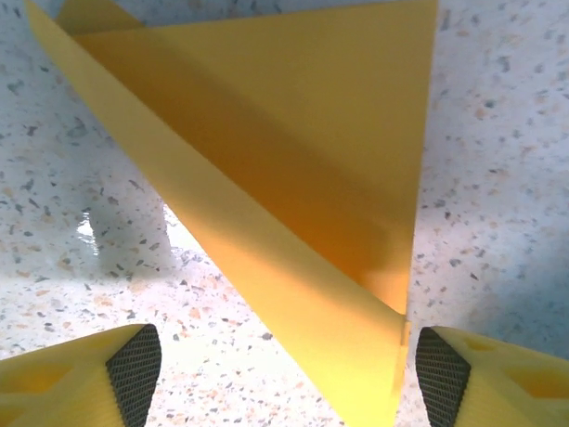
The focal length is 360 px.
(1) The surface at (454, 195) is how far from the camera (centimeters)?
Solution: 11.4 centimeters.
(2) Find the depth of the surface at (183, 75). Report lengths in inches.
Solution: 3.2 inches.
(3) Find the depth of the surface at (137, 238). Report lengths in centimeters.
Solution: 10.1 centimeters.
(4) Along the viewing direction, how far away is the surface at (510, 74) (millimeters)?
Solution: 98 millimeters.
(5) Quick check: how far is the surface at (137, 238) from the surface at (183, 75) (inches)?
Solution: 1.8 inches.
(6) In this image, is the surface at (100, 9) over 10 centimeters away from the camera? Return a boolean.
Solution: False
